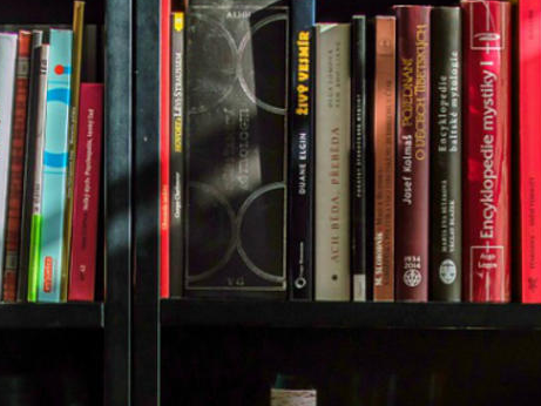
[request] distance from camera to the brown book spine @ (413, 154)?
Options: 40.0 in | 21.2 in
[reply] 40.0 in
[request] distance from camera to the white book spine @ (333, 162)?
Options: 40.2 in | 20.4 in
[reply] 40.2 in
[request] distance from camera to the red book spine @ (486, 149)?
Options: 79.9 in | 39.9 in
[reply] 39.9 in
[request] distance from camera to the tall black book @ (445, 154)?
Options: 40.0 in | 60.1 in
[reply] 40.0 in
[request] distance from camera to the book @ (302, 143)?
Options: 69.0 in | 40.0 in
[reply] 40.0 in
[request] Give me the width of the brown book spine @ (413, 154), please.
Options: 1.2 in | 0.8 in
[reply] 0.8 in
